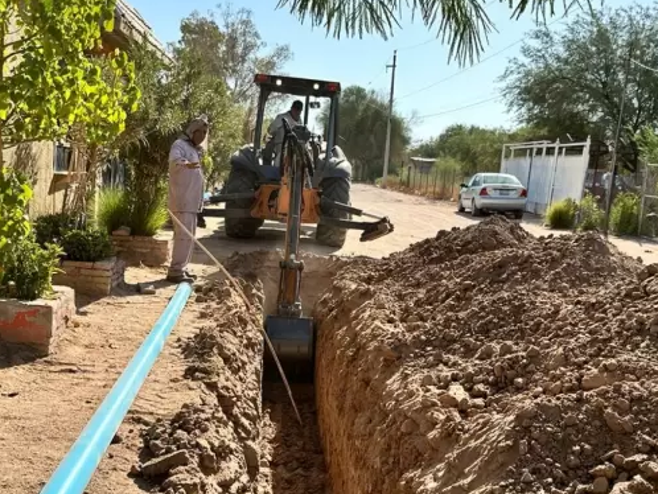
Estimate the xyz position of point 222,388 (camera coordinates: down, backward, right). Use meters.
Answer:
(1.00, -6.28, -0.75)

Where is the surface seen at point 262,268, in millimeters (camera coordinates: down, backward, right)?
(280, -11320, -838)

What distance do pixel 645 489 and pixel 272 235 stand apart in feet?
41.9

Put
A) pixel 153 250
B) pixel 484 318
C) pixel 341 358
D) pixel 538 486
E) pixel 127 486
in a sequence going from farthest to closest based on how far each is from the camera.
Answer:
pixel 153 250, pixel 341 358, pixel 484 318, pixel 127 486, pixel 538 486

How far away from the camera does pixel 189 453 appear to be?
4.66 meters

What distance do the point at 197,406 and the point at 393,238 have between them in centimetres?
1259

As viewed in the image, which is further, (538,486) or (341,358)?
(341,358)

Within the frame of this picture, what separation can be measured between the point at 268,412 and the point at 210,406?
2789mm

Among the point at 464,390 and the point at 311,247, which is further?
the point at 311,247

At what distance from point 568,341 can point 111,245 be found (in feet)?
20.6

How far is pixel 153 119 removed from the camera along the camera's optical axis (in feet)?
44.0

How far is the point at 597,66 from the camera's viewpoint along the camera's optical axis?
1511 inches

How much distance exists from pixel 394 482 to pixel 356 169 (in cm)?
6936

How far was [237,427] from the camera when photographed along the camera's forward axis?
6138 millimetres

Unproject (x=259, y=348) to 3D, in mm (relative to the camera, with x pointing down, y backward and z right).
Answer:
(959, -8481, -656)

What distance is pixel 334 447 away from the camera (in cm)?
676

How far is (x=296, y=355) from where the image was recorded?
29.0 ft

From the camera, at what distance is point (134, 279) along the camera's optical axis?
1052 cm

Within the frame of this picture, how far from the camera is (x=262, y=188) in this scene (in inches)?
505

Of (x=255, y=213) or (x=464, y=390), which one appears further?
(x=255, y=213)

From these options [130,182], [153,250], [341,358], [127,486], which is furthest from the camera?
[130,182]

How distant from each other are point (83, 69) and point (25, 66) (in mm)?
432

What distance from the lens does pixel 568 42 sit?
38855mm
